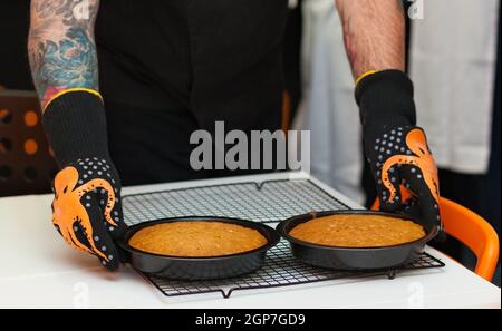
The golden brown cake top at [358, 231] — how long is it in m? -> close to 0.21 metres
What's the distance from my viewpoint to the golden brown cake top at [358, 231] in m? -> The depth is 2.11 metres.
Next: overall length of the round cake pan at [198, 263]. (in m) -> Estimated 0.23 metres.
